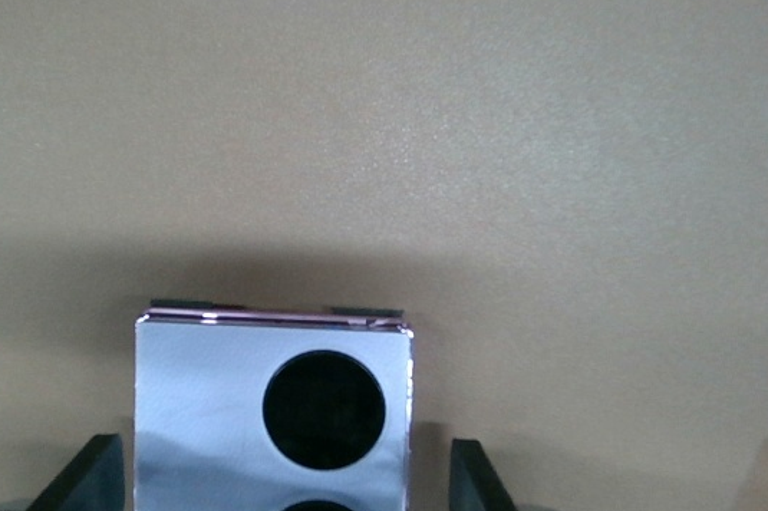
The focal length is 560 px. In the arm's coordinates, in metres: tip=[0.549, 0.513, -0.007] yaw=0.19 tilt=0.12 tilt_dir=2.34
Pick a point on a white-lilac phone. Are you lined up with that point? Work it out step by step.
White-lilac phone: at (273, 454)
Going straight down, the gripper lands at: (291, 449)
Gap right in the image: about -0.002 m
Gap up in the image: about 0.007 m
Image right, in the arm's axes = (cos(yaw), sin(yaw)) = (cos(0.19), sin(0.19)) = (0.982, 0.189)
Image up, in the arm's axes = (-sin(yaw), cos(yaw)) = (-0.189, 0.982)
Move = gap right * image right + gap up * image up = -0.002 * (0.982, 0.189) + 0.007 * (-0.189, 0.982) = (-0.003, 0.006) m
Target = tip + move = (0.549, 0.513) + (-0.003, 0.006) = (0.546, 0.519) m
Length of the move = sqrt((-0.003)^2 + 0.006^2) = 0.007 m
Lined up (within 0.02 m)? 0.007 < 0.02, so yes
